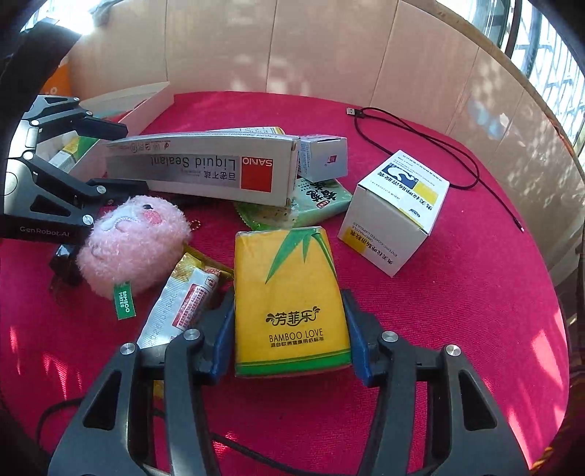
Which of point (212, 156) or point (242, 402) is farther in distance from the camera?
point (212, 156)

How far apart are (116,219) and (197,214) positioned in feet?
0.221

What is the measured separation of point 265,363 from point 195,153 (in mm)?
128

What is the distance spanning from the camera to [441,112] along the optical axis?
337 millimetres

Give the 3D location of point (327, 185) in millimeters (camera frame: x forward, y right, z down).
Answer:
(177, 31, -43)

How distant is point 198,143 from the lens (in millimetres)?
128

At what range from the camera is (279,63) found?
303mm

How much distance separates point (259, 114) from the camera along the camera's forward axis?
27.8 cm

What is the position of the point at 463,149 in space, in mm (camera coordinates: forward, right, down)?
(339, 361, -187)

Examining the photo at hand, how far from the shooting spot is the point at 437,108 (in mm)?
334

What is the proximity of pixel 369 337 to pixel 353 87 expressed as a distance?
16.25 inches

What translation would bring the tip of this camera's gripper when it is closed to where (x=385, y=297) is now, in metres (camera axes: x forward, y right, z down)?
(0.006, 0.061, 0.001)

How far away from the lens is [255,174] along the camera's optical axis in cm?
13.4

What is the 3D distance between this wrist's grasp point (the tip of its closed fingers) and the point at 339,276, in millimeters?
35

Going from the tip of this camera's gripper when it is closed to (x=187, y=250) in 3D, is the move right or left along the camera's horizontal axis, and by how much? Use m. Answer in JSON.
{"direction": "left", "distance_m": 0.060}

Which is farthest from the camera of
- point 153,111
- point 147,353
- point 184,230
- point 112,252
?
point 153,111

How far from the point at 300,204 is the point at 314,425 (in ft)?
0.462

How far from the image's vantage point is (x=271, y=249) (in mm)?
113

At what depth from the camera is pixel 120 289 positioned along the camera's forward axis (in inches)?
3.33

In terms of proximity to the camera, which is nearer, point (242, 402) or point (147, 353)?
point (147, 353)

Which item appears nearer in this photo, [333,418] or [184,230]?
[333,418]

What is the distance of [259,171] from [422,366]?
0.131m

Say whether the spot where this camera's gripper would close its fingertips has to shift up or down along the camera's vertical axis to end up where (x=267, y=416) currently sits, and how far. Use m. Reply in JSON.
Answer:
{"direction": "down", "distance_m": 0.052}

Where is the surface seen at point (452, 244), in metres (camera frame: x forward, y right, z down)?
(0.171, 0.152, 0.005)

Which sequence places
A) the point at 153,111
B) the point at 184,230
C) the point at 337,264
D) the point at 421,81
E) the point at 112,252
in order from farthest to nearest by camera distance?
the point at 421,81 > the point at 153,111 > the point at 337,264 > the point at 184,230 > the point at 112,252

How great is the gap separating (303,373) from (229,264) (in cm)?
8.1

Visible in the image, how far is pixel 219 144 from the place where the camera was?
0.126m
